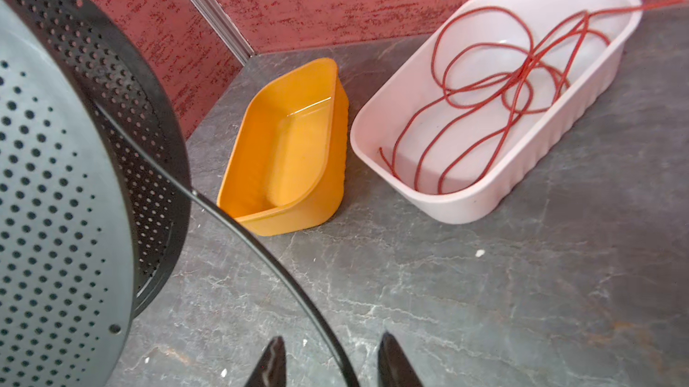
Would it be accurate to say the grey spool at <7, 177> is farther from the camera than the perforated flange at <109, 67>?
no
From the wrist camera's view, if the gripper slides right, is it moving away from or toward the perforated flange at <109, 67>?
away from
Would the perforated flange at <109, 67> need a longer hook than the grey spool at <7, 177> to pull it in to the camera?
yes
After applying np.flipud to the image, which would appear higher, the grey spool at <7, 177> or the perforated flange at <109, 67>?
the grey spool
